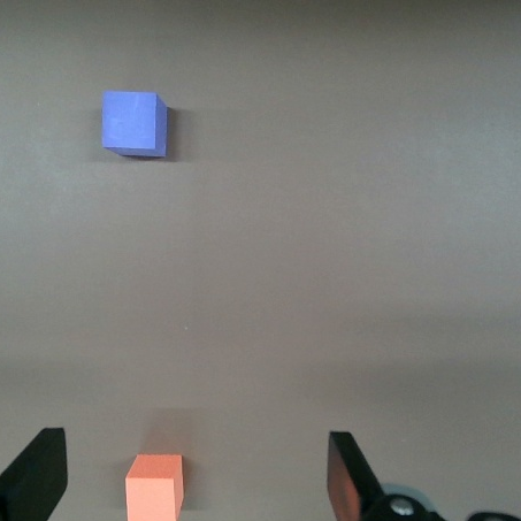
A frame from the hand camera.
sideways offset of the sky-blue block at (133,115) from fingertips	left 91 millimetres
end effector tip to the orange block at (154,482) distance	433 millimetres
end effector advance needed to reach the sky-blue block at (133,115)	346 millimetres
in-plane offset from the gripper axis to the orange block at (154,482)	left 79 millimetres, down 234 millimetres
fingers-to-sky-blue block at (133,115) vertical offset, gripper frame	up 198 millimetres
